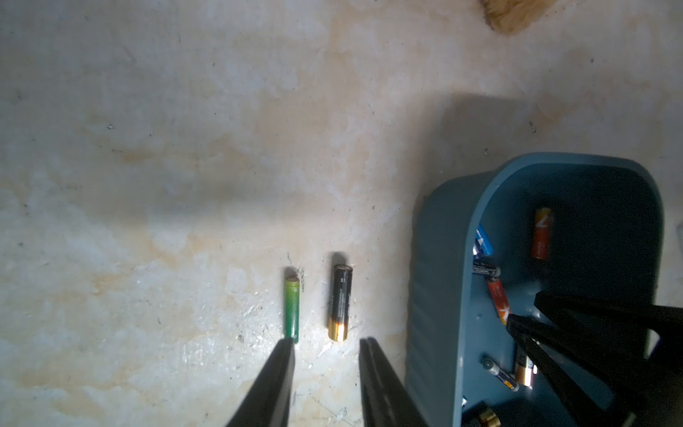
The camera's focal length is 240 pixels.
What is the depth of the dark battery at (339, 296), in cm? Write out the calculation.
Actual span ≈ 5.1 cm
Opposite edges: (337, 341), (342, 264)
Span in pixels = √((342 - 337)² + (341 - 264)²) = 77 px
Depth = focal length × actual span / span in pixels = 240 × 5.1 / 77 = 15.9 cm
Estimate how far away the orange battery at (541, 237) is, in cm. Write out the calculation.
Actual span ≈ 4.3 cm
Opposite edges: (539, 259), (544, 207)
Span in pixels = √((544 - 539)² + (259 - 207)²) = 52 px
Depth = focal length × actual span / span in pixels = 240 × 4.3 / 52 = 19.8 cm
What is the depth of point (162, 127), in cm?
14.2
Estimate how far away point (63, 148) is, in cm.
13.2
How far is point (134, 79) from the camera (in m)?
0.137
